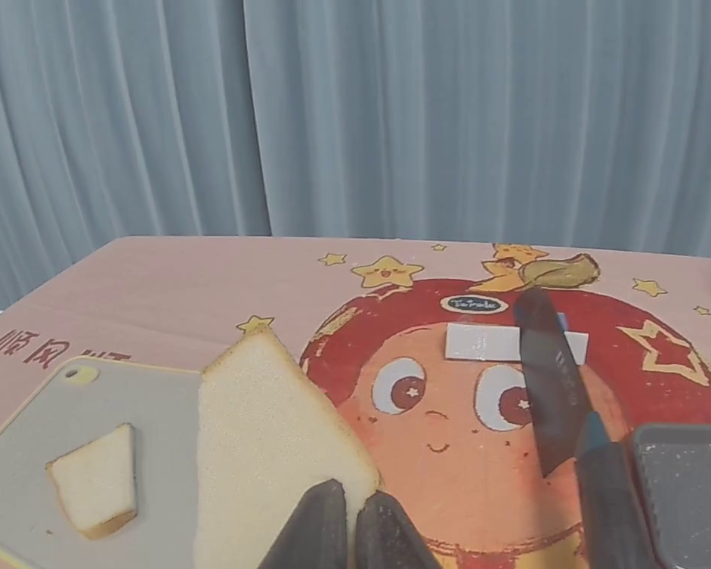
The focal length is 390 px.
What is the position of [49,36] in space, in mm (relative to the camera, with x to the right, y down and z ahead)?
(-1065, -870, 1012)

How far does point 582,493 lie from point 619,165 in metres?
0.969

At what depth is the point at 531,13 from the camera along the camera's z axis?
0.725m

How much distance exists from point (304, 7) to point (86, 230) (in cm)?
118.6

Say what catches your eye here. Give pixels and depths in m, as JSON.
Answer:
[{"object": "knife", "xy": [572, 437], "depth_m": 0.189}]

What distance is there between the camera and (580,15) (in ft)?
2.271

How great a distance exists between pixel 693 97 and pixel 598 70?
0.268 meters

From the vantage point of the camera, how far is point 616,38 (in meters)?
0.698

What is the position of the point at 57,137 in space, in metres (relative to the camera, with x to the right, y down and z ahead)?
(-1.104, -0.549, 1.195)

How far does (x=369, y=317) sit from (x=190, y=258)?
31.1cm

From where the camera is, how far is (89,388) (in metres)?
0.304

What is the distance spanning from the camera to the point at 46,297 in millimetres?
481

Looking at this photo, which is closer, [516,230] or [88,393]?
[88,393]

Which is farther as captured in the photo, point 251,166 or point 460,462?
point 251,166

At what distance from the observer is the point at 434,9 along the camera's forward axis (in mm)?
776

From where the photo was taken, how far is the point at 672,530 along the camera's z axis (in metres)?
0.159

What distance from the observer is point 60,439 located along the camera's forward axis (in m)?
0.253

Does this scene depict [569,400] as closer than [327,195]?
Yes
